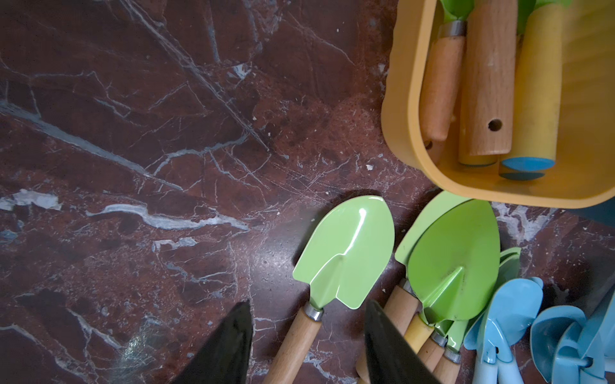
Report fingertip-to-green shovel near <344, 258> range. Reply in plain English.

The fingertips are 10.6 centimetres from the green shovel near <344, 258>.

